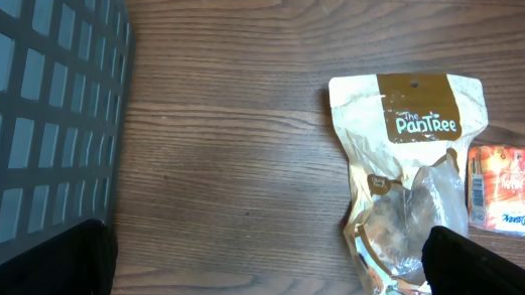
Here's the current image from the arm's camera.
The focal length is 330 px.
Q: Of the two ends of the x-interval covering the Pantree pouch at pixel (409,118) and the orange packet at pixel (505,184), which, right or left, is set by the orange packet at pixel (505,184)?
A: right
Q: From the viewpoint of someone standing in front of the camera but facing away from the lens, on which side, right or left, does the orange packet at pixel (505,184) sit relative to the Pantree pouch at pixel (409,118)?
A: right
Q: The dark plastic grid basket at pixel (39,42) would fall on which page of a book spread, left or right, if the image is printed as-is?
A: left
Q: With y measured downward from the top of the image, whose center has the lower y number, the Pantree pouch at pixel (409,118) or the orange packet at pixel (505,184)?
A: the Pantree pouch
